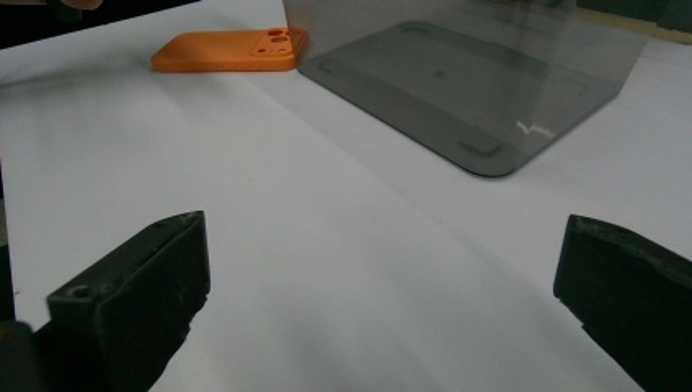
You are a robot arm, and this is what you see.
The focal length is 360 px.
Q: What's the straight distance from the surface at <124, 152> over to the surface at <243, 87>? Report lengths in inches. Tell me briefly.
A: 4.5 inches or so.
Q: What's the range from the camera to the surface at <245, 227>? Report lengths in inches. Tell me briefly.
A: Estimated at 7.8 inches.
Q: Is the surface at <124, 152> farther from the camera than the surface at <243, 87>, or is it the other way around? Answer in a sentence.
A: The surface at <243, 87>, it's more distant.
Q: please estimate depth for the surface at <212, 162>
Report lengths in inches. Answer in a sentence.
A: The depth is 9.6 inches.
Q: Find the difference in distance from the camera, the surface at <217, 126> versus the surface at <266, 219>. Report lengths in inches. Tell me briefly.
A: 2.9 inches farther.
Q: Camera-to-surface at <191, 124> range? Report lengths in inches. Answer in a sentence.
A: It's 11.1 inches away.
Q: Give the 3D distance separating the surface at <212, 162> and the surface at <266, 219>. Report lengths in inches. Answer in a sentence.
A: It's about 2.9 inches.
